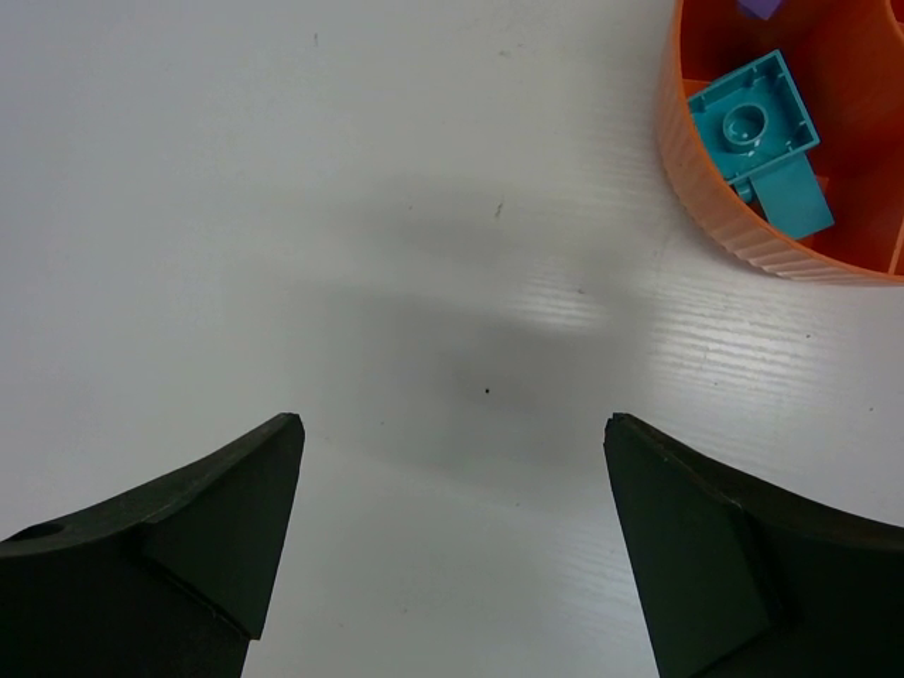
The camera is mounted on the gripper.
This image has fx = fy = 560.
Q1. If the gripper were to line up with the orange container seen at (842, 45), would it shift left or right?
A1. right

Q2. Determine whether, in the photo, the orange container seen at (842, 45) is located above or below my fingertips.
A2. above

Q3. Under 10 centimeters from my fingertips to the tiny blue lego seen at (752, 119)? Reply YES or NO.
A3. NO

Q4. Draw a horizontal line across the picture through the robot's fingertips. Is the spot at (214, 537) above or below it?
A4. below

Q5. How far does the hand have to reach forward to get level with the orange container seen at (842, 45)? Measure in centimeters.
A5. 8.1 centimeters

